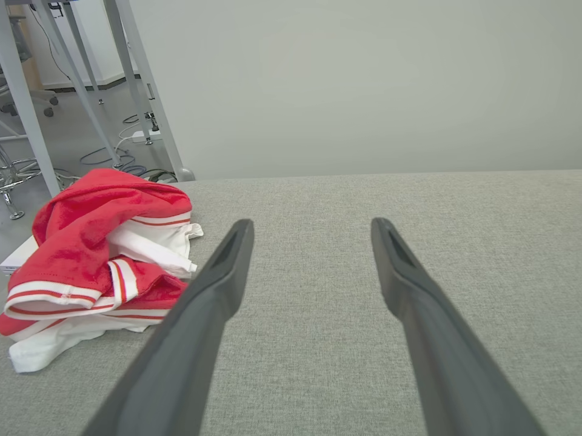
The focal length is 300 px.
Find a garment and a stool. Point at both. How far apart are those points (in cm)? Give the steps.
Garment: pixel (97, 283), depth ≈ 23.4 cm
Stool: pixel (8, 173), depth ≈ 113.0 cm
Gap in the image plane ≈ 101.4 cm
Depth gap = 113.0 − 23.4 = 89.6 cm
Straight-line distance = √(gap in the image plane² + depth gap²) = √(101.4² + 89.6²) = 135.3 cm
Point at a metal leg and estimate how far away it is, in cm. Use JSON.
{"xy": [46, 19], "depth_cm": 104.1}
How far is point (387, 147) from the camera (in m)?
0.657
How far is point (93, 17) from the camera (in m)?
2.423
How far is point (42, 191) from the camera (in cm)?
123.3
